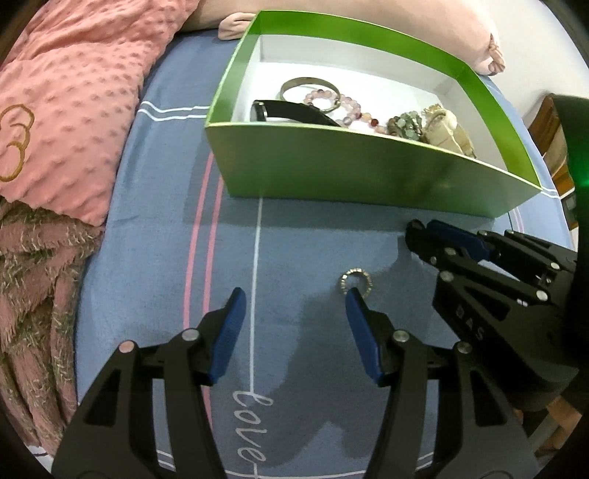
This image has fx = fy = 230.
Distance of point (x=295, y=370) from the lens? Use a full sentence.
The camera sees point (x=295, y=370) at a depth of 5.0 inches.
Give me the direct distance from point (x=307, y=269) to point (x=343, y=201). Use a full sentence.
Between point (x=307, y=269) and point (x=343, y=201), the distance is 2.2 inches.
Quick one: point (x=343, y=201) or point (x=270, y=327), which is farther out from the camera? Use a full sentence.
Between point (x=270, y=327) and point (x=343, y=201), the greater distance from the camera belongs to point (x=343, y=201).
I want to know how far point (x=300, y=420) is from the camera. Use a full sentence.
Point (x=300, y=420) has a depth from the camera of 4.5 inches.
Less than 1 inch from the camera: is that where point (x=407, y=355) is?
No
